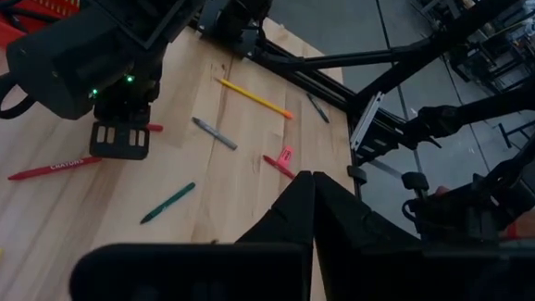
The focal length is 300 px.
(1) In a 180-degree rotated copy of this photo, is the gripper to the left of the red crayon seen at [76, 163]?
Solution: yes
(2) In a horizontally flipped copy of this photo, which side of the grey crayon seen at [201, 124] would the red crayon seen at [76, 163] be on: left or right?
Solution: right
